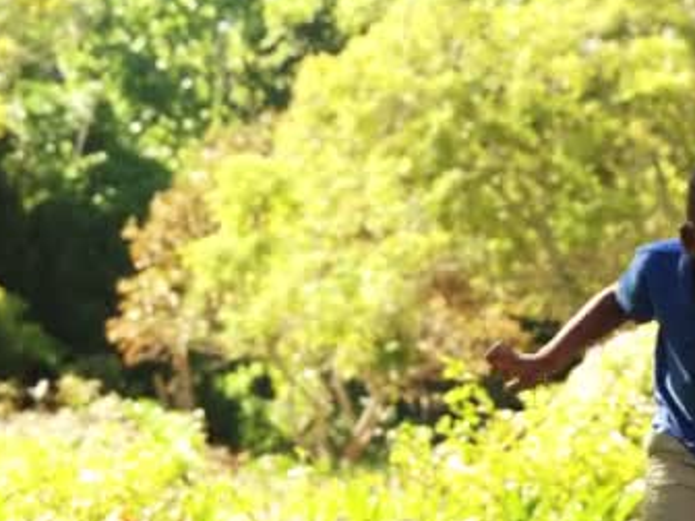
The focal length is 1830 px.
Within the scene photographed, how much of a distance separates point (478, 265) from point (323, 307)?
196 cm

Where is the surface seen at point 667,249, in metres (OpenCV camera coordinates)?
(0.72, -0.03, 4.12)

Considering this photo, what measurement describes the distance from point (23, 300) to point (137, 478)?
1800cm

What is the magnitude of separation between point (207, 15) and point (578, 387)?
26.4m

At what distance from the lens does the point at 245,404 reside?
81.9 feet

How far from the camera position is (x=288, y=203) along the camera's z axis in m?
21.0

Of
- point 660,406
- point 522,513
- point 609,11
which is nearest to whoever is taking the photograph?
point 660,406

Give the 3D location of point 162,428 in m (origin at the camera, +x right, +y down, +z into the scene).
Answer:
(-1.06, 0.97, 10.50)

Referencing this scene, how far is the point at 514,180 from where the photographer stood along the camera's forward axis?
2006 cm

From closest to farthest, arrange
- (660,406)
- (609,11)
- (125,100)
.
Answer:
(660,406), (609,11), (125,100)

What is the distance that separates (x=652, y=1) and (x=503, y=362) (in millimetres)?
15810

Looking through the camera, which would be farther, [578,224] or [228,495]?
[578,224]

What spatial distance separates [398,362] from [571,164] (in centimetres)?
289

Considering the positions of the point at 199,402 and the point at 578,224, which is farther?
the point at 199,402

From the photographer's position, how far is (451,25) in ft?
64.3

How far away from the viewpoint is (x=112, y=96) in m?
34.8

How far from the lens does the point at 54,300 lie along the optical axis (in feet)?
86.5

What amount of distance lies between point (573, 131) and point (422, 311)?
2544 millimetres

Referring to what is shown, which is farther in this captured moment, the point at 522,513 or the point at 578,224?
the point at 578,224

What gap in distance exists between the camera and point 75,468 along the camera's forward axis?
8.75 m

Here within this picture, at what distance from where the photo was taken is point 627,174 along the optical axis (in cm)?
2034

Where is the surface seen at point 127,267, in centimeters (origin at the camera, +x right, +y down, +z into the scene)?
(-319, 11, 2653)

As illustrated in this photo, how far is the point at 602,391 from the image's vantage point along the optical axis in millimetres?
9075
